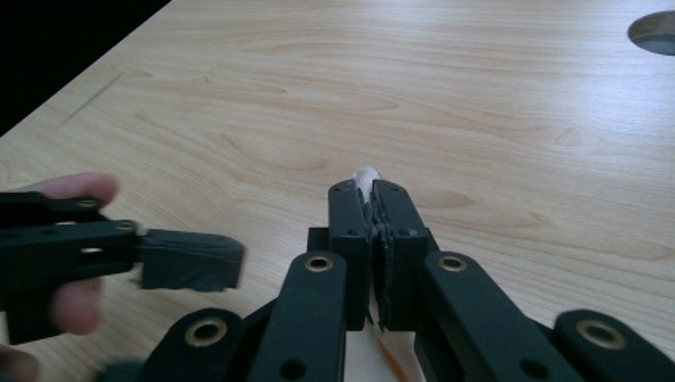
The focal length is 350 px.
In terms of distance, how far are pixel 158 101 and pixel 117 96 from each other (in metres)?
0.065

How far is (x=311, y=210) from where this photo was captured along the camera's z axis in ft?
0.683

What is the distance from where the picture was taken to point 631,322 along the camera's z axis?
136mm

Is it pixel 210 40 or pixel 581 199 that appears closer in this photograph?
pixel 581 199

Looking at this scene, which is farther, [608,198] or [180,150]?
[180,150]

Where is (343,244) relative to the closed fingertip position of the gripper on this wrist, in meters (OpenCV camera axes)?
(-0.008, 0.005, -0.039)

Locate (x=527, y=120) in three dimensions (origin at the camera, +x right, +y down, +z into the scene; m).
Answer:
(0.115, -0.042, 0.207)

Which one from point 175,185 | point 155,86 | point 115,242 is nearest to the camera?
point 115,242

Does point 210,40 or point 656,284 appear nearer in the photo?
point 656,284

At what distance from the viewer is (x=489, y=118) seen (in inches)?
8.48

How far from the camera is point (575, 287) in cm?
14.8

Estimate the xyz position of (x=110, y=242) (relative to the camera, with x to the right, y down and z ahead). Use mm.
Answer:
(-84, 19, 127)

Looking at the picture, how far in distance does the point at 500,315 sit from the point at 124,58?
0.487m

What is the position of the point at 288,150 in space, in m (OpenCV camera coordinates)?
(-0.034, -0.028, 0.244)

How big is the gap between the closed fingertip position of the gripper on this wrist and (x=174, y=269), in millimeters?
85

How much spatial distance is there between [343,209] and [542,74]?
0.212 m

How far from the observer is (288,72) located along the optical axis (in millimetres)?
303

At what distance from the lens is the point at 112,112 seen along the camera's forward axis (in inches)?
13.44

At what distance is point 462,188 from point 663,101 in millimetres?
123

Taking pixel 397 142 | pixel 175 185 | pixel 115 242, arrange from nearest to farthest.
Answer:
pixel 115 242 → pixel 397 142 → pixel 175 185

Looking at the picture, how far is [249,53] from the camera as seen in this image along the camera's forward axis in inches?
13.41

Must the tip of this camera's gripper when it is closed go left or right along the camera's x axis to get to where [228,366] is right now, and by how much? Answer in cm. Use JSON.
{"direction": "left", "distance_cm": 2.4}

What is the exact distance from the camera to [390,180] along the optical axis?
20.7cm

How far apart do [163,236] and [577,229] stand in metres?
0.185

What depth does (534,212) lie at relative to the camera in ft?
0.566

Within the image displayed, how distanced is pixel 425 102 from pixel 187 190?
17.9cm

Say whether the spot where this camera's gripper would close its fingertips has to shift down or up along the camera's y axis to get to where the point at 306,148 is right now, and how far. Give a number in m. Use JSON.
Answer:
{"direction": "up", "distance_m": 0.036}
